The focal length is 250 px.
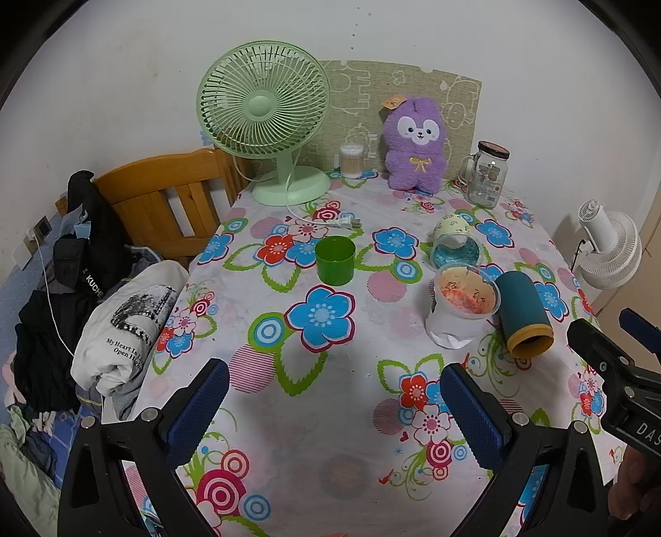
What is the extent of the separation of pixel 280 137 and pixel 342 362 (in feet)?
1.150

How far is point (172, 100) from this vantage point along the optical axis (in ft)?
1.372

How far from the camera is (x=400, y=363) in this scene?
0.262m

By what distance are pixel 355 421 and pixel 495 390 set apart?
162mm

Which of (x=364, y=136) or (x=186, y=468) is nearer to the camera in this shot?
(x=186, y=468)

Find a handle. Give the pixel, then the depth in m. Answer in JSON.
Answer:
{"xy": [463, 169], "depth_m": 0.540}

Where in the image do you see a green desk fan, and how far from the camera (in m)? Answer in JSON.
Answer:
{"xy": [264, 124], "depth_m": 0.327}

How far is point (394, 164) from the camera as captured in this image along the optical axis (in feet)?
1.585

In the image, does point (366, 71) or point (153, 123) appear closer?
point (366, 71)

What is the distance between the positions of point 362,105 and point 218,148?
0.355m

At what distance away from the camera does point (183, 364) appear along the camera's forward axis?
264 millimetres

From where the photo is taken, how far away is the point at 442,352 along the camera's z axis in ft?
0.872

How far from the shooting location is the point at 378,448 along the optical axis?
203 millimetres

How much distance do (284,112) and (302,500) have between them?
19.13 inches

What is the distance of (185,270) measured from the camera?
0.606 m

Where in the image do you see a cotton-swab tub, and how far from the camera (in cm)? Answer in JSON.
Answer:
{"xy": [351, 161], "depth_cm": 52.8}

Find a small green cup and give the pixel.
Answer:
[334, 260]

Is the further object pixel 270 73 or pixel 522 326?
pixel 270 73

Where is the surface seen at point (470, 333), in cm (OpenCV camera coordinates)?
(14.8, 5.0, 24.1)

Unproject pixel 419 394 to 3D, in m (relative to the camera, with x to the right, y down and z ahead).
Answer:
(0.090, 0.111, 0.236)

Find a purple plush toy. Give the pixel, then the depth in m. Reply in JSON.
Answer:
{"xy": [414, 145], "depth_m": 0.442}

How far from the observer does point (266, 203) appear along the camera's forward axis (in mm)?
491
